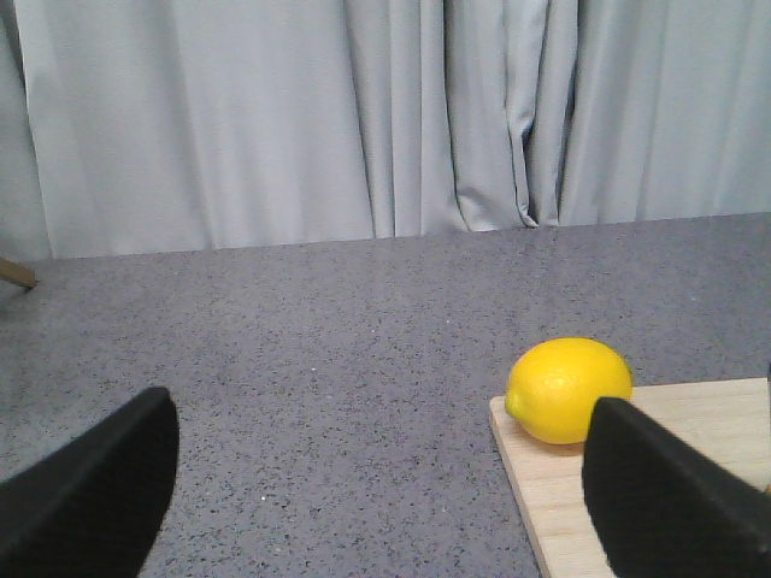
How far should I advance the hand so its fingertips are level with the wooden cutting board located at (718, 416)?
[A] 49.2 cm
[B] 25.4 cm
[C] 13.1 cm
B
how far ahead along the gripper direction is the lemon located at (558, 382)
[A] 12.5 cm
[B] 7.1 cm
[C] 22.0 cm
C
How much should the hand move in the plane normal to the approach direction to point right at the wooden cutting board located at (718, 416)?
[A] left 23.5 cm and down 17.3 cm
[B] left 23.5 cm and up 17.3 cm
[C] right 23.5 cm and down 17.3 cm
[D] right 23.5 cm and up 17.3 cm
C
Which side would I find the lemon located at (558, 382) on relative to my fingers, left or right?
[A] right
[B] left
A
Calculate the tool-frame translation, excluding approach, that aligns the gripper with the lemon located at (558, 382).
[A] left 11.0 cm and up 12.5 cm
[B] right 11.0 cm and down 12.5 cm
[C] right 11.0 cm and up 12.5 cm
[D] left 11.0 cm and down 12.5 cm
B
